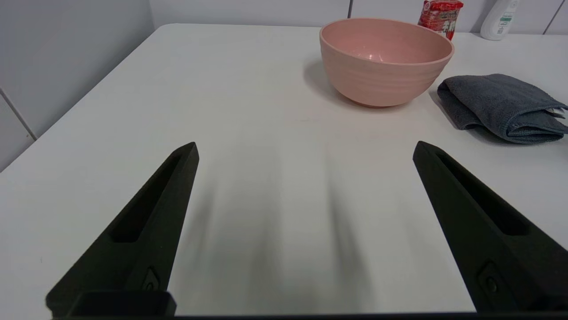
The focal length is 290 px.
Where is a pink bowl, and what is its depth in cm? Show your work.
Position in the image: (399, 72)
Edge pixels: (323, 62), (447, 62)
Apparent span = 447 - 323 = 124 px
True span: about 12.7 cm
Distance = focal length * true span / apparent span = 290 * 12.7 / 124 = 29.7 cm
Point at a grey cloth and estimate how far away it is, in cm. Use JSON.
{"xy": [494, 101], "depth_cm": 29.7}
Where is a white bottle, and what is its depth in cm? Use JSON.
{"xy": [498, 22], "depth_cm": 53.2}
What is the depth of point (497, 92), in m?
0.305
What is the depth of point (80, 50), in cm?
37.4
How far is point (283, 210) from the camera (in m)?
0.231
